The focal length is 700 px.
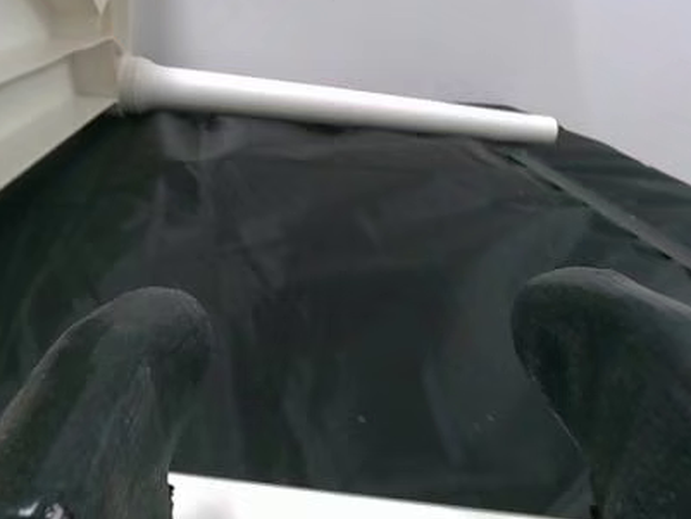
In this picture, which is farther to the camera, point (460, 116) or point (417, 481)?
point (460, 116)

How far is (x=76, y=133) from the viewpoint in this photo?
50.6 cm

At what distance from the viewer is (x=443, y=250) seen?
35.6 centimetres

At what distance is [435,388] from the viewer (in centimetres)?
24.0

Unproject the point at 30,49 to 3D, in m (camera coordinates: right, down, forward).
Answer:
(-0.203, -0.135, 0.431)

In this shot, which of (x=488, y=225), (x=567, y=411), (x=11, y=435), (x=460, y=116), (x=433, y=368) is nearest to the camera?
(x=11, y=435)

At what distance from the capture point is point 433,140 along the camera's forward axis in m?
0.586

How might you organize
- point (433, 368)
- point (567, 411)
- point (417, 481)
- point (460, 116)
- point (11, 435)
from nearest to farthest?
point (11, 435), point (567, 411), point (417, 481), point (433, 368), point (460, 116)

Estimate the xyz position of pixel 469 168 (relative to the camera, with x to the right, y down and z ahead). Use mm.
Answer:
(91, -69, 521)

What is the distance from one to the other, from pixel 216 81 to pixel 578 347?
1.832ft

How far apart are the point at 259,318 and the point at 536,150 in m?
0.412

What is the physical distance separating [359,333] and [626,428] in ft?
0.635

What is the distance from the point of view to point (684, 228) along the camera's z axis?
17.77 inches

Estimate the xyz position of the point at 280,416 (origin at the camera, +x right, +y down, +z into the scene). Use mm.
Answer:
(-21, 49, 220)

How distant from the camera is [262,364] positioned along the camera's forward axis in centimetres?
24.4

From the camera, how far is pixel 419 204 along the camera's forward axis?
1.381 ft

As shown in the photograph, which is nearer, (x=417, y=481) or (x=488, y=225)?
(x=417, y=481)

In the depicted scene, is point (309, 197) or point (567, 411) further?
point (309, 197)

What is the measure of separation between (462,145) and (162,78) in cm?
26.5

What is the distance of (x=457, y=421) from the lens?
0.225m

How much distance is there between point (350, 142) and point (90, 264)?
0.296 m

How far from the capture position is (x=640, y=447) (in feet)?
0.246

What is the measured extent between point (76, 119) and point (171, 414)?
0.468 meters
